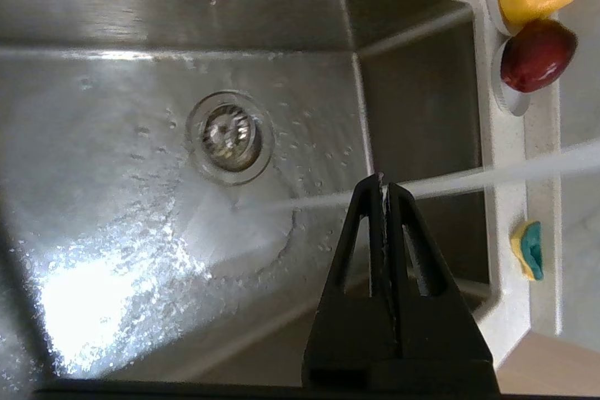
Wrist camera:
How long is the sponge at (530, 250)? (in millimetres) Format: JSON -> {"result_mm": 92}
How far is the basin at (99, 166) from where the picture was taken? (in millimetres) Format: JSON -> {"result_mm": 355}
